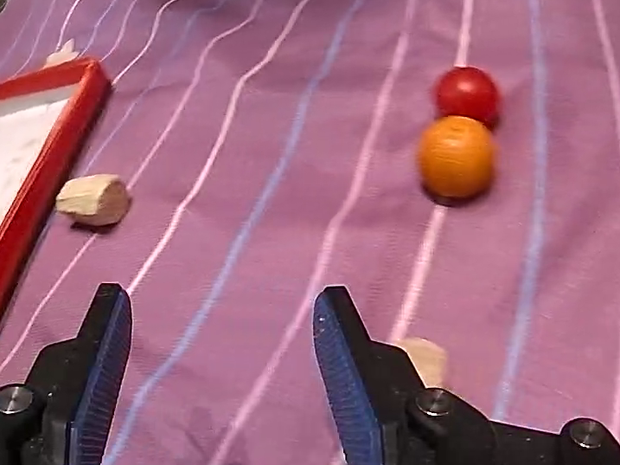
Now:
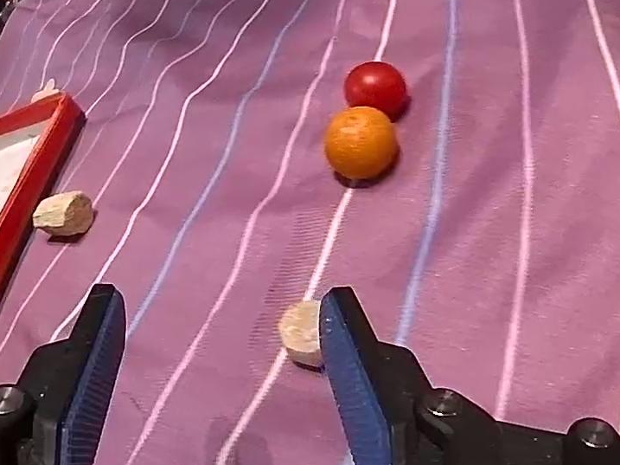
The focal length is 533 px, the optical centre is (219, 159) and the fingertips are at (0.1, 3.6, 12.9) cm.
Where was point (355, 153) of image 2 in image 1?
[456, 169]
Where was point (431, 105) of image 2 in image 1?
[525, 123]
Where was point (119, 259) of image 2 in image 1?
[163, 258]
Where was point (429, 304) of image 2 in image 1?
[536, 347]
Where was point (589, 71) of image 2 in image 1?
out of view
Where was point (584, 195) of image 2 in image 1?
out of view
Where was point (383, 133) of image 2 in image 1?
[486, 150]
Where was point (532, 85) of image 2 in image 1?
out of view
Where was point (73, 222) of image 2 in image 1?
[107, 210]
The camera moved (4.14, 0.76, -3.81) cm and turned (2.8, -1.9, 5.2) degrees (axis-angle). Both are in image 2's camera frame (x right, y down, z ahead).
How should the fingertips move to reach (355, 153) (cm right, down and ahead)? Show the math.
Match in image 1: (456, 169)
Lens distortion: too large to triangulate
Estimated depth ≈ 23.3 cm
Right of the camera ≈ 6.1 cm
Down from the camera ≈ -0.3 cm
From the fingertips = (right, down, depth) - fingertips = (6.1, -0.3, 23.3) - (0.1, 3.6, 12.9) = (6.0, -3.9, 10.4) cm
Between the fingers? no
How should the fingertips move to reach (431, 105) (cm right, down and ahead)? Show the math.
Match in image 1: (525, 123)
Lens distortion: too large to triangulate
Estimated depth ≈ 25.7 cm
Right of the camera ≈ 10.9 cm
Down from the camera ≈ -2.8 cm
From the fingertips = (right, down, depth) - fingertips = (10.9, -2.8, 25.7) - (0.1, 3.6, 12.9) = (10.8, -6.4, 12.8) cm
Between the fingers? no
